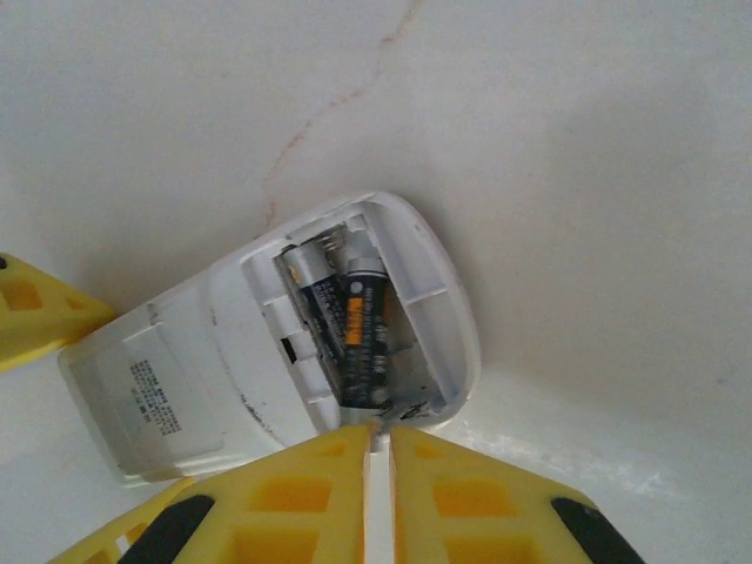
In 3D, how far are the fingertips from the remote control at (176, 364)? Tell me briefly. Straight-line range from the fingertips to the remote control at (176, 364): 6.8 cm.
